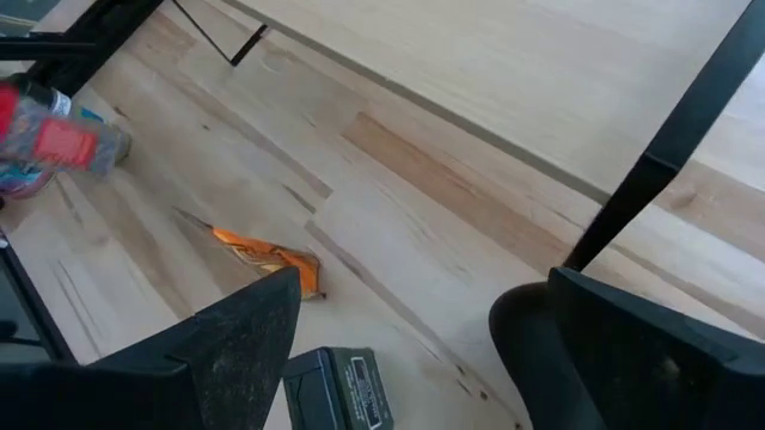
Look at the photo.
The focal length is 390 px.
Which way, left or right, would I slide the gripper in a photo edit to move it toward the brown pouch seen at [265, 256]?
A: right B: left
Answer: B
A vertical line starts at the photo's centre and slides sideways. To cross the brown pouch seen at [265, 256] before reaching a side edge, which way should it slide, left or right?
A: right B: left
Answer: B
